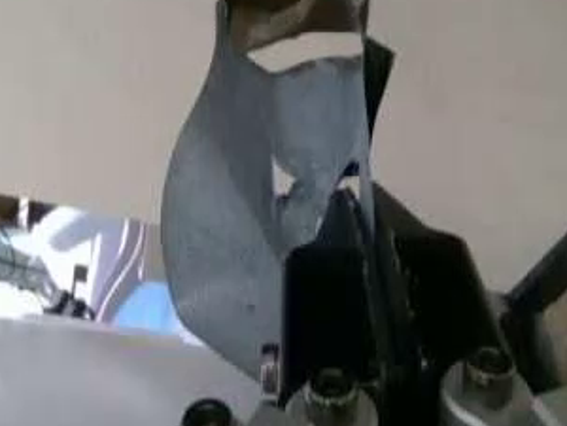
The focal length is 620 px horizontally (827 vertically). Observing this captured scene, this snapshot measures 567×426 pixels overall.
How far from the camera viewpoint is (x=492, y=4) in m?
0.464

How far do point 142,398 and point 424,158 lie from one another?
2.767 feet

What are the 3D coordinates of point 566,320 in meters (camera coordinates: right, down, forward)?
(0.340, 0.097, 0.727)

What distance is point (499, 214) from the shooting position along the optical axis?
654mm

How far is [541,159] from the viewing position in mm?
589

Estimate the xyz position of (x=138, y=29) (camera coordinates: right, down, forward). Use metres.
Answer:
(-0.114, -0.109, 0.489)

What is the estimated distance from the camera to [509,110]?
0.546 m

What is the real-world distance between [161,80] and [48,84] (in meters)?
0.098

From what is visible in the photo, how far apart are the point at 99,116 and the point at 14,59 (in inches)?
3.13

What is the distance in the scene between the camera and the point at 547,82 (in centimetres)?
52.0

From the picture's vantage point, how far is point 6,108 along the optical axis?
0.550 metres

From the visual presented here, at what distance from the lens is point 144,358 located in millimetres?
1272

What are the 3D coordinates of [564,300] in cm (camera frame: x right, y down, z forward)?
(34.0, 7.9, 73.4)

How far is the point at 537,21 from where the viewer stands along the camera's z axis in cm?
47.5

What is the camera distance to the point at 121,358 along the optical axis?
1.253 metres
